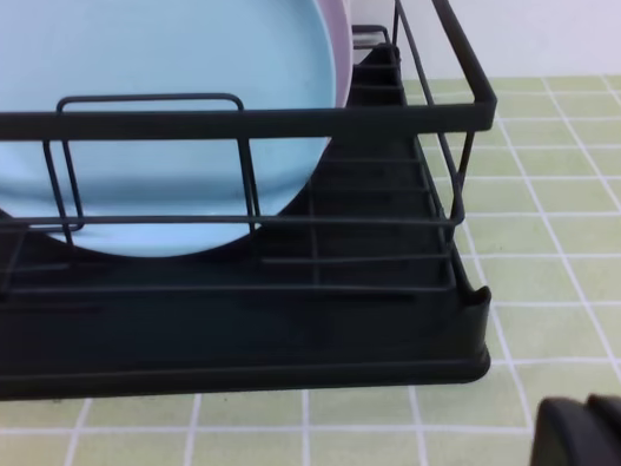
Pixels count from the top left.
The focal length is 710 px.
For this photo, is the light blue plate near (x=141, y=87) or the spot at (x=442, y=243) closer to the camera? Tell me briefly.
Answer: The nearer one is the light blue plate near (x=141, y=87).
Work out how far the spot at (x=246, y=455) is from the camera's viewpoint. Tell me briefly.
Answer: Roughly 30.3 centimeters.
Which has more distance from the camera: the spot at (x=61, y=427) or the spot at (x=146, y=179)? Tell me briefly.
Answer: The spot at (x=146, y=179) is deeper.
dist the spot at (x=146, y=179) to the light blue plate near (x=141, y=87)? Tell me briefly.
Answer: 5.4 centimeters
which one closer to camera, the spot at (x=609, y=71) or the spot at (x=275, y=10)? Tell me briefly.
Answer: That's the spot at (x=275, y=10).
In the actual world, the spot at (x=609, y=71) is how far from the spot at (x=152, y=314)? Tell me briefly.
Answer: My estimate is 44.8 centimeters.
